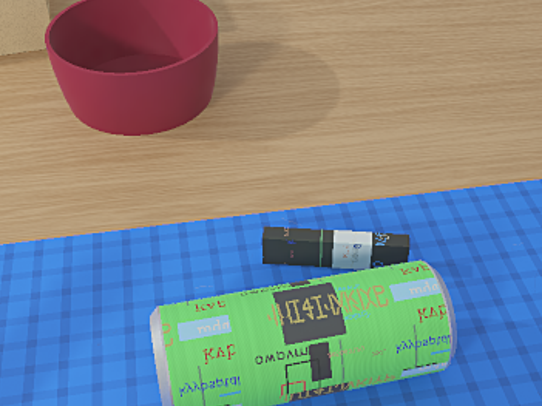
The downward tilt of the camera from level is 42°.
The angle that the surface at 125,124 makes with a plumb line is 12°.
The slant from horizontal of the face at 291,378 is 74°.
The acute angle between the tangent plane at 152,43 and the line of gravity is 12°.
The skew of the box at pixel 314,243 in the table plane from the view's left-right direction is 6°.
